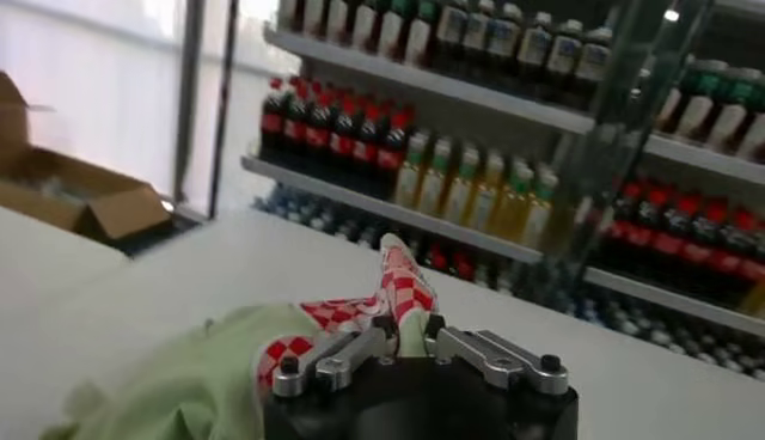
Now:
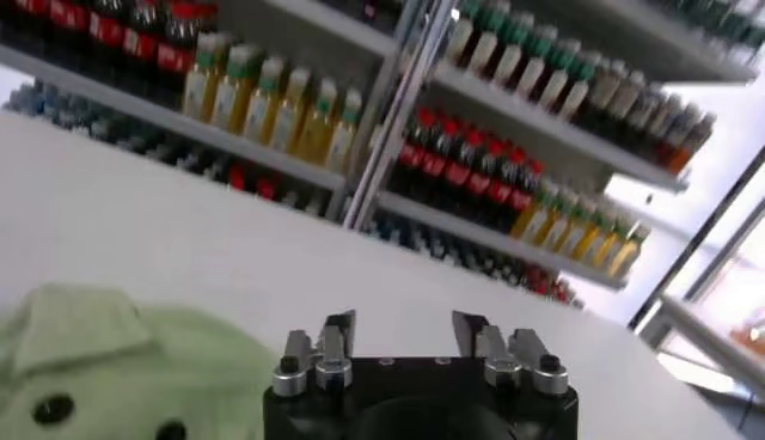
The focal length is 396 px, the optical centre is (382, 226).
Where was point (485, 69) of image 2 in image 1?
[699, 132]
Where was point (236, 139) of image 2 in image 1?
[439, 222]
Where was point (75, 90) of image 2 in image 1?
[317, 191]
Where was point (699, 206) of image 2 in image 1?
out of view
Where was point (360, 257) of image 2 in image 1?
[614, 357]
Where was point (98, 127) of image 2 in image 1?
[326, 216]
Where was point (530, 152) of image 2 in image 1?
[752, 208]
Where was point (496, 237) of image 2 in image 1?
[721, 312]
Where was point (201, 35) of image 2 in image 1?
[410, 136]
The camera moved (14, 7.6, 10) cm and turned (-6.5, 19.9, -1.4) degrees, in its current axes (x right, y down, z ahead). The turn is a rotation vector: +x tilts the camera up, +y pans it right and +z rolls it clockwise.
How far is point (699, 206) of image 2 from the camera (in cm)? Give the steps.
Same point in image 1: out of view, so can't triangulate
Depth by eye ≈ 196.9 cm
